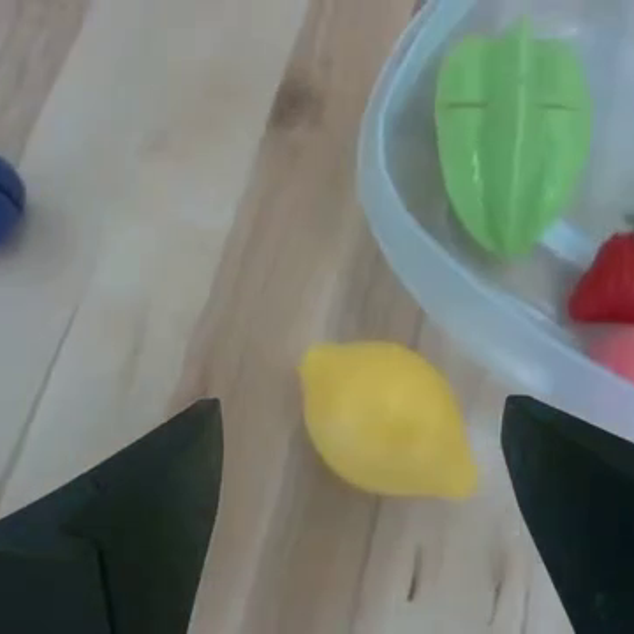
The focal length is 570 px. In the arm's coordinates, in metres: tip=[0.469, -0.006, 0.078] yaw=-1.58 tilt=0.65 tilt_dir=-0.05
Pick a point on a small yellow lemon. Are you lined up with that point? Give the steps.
Small yellow lemon: pixel (388, 420)
Going straight down, the gripper lands at: (344, 439)
Error right in the image ≈ 0.013 m
Error up in the image ≈ 0.006 m
Image right, in the arm's axes = (cos(yaw), sin(yaw)) = (cos(-1.58), sin(-1.58)) = (-0.009, -1.000)
Image up, in the arm's axes = (-sin(yaw), cos(yaw)) = (1.000, -0.009)
Move = error right · image right + error up · image up = 0.013 · (-0.009, -1.000) + 0.006 · (1.000, -0.009) = (0.006, -0.013) m
Target = tip + move = (0.469, -0.006) + (0.006, -0.013) = (0.475, -0.019) m
Length of the move = √(0.006² + (-0.013)²) = 0.014 m
Lined up (within 0.02 m)? 0.014 < 0.02, so yes
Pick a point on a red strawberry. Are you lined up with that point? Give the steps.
Red strawberry: pixel (626, 280)
Going straight down, the gripper lands at: (344, 439)
Error right in the image ≈ 0.090 m
Error up in the image ≈ 0.050 m
Image right, in the arm's axes = (cos(yaw), sin(yaw)) = (cos(-1.58), sin(-1.58)) = (-0.009, -1.000)
Image up, in the arm's axes = (-sin(yaw), cos(yaw)) = (1.000, -0.009)
Move = error right · image right + error up · image up = 0.090 · (-0.009, -1.000) + 0.050 · (1.000, -0.009) = (0.049, -0.090) m
Target = tip + move = (0.469, -0.006) + (0.049, -0.090) = (0.518, -0.096) m
Length of the move = √(0.049² + (-0.090)²) = 0.102 m
Lined up (within 0.02 m)? 0.102 ≥ 0.02, so no
